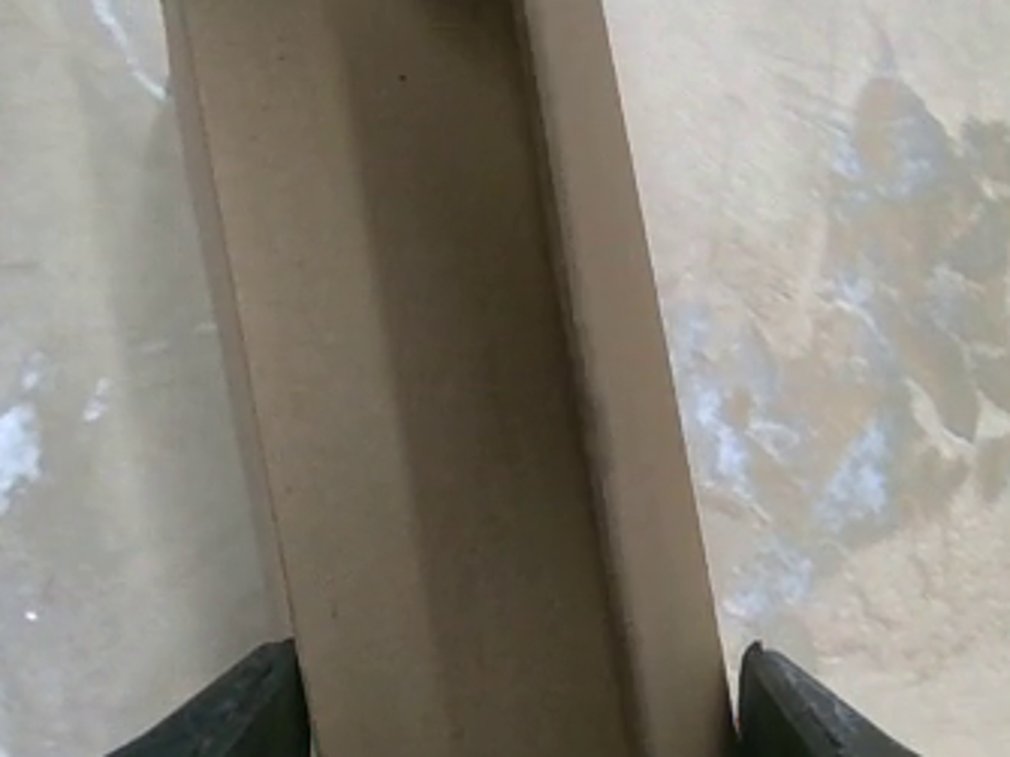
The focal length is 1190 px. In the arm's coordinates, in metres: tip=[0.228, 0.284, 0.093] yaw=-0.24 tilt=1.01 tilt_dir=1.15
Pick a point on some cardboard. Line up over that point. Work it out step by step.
Cardboard: pixel (495, 577)
Where the gripper would land: (525, 670)
Error right in the picture ≈ -0.008 m
Error up in the picture ≈ 0.010 m
Picture right, in the arm's axes = (cos(yaw), sin(yaw)) = (cos(-0.24), sin(-0.24)) = (0.971, -0.238)
Picture up, in the arm's axes = (-sin(yaw), cos(yaw)) = (0.238, 0.971)
Move = error right × picture right + error up × picture up = -0.008 × (0.971, -0.238) + 0.010 × (0.238, 0.971) = (-0.005, 0.012) m
Target = tip + move = (0.228, 0.284) + (-0.005, 0.012) = (0.223, 0.296) m
Length of the move = √((-0.005)² + 0.012²) = 0.013 m
Lined up already (within 0.02 m)? 0.013 < 0.02, so yes
